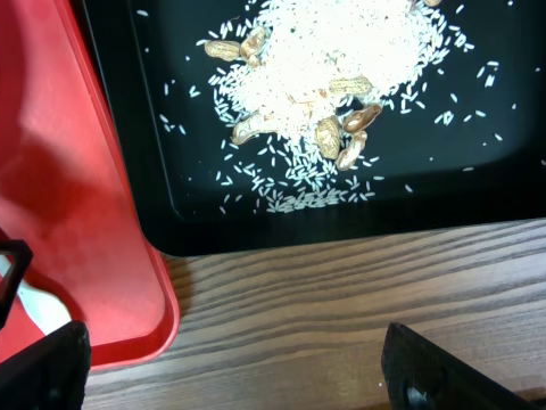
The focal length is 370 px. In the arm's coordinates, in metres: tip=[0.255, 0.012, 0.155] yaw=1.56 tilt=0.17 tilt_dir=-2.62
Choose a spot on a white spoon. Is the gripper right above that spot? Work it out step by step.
White spoon: pixel (48, 312)
Where the gripper would land: (258, 190)
Offset right in the image ≈ -0.165 m
Offset up in the image ≈ -0.104 m
Image right, in the arm's axes = (cos(yaw), sin(yaw)) = (cos(1.56), sin(1.56)) = (0.011, 1.000)
Image up, in the arm's axes = (-sin(yaw), cos(yaw)) = (-1.000, 0.011)
Move = offset right × image right + offset up × image up = -0.165 × (0.011, 1.000) + (-0.104) × (-1.000, 0.011) = (0.102, -0.166) m
New position = tip + move = (0.255, 0.012) + (0.102, -0.166) = (0.357, -0.154) m
Distance to move = √(0.102² + (-0.166)²) = 0.195 m
Lined up (within 0.02 m)? 0.195 ≥ 0.02, so no
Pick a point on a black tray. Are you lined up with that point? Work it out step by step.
Black tray: pixel (532, 34)
Where the gripper would land: (258, 190)
Offset right in the image ≈ 0.152 m
Offset up in the image ≈ 0.096 m
Image right, in the arm's axes = (cos(yaw), sin(yaw)) = (cos(1.56), sin(1.56)) = (0.011, 1.000)
Image up, in the arm's axes = (-sin(yaw), cos(yaw)) = (-1.000, 0.011)
Move = offset right × image right + offset up × image up = 0.152 × (0.011, 1.000) + 0.096 × (-1.000, 0.011) = (-0.094, 0.153) m
New position = tip + move = (0.255, 0.012) + (-0.094, 0.153) = (0.161, 0.165) m
Distance to move = √((-0.094)² + 0.153²) = 0.180 m
Lined up (within 0.02 m)? 0.180 ≥ 0.02, so no
